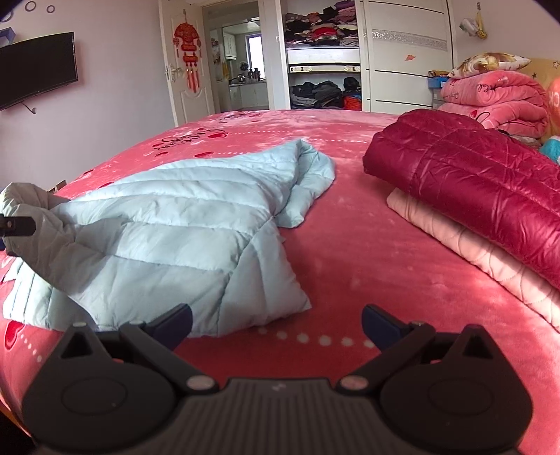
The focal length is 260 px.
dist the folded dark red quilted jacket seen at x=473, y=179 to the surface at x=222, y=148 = 59.0 cm.
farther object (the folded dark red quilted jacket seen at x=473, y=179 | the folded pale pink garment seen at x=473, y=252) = The folded pale pink garment.
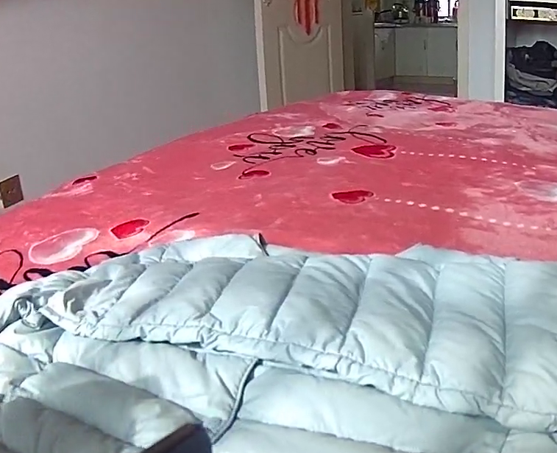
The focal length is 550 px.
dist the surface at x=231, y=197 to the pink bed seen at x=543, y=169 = 44.0 cm.
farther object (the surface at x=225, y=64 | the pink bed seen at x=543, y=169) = The surface at x=225, y=64.
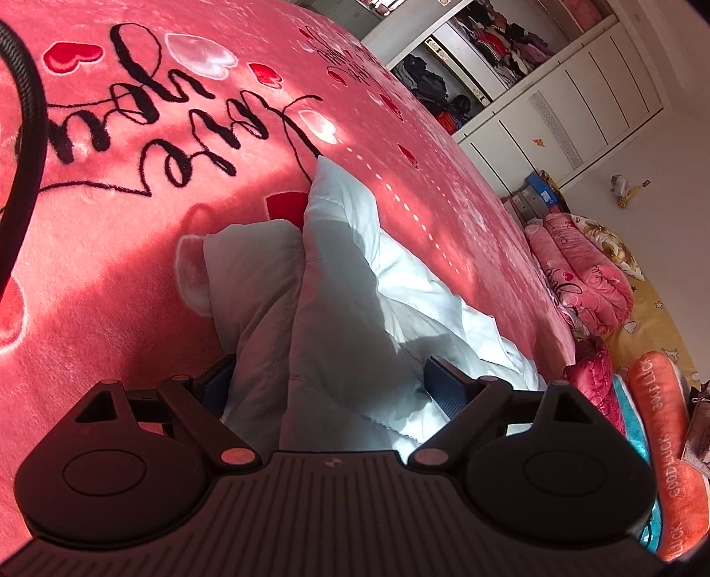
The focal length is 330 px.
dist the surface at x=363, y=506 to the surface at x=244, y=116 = 28.4 cm.
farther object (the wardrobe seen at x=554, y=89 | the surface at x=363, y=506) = The wardrobe seen at x=554, y=89.
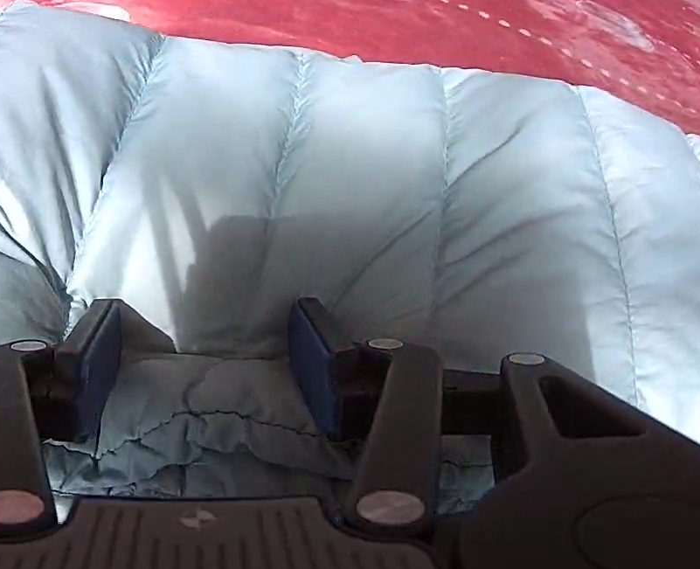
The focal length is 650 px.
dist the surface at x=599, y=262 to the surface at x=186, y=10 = 23.8 cm.
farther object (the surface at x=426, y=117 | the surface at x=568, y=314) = The surface at x=426, y=117.
